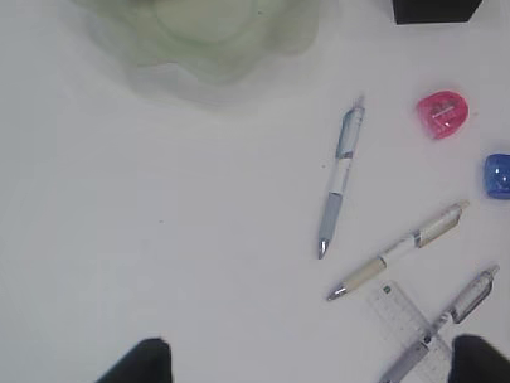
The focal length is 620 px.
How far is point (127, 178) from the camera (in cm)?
49.5
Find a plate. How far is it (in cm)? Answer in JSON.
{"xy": [252, 9], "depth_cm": 54.8}
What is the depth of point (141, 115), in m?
0.511
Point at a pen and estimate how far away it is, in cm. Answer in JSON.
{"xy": [447, 219], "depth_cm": 51.2}
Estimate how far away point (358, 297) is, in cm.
49.2
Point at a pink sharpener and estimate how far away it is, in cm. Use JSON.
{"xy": [442, 112], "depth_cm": 53.1}
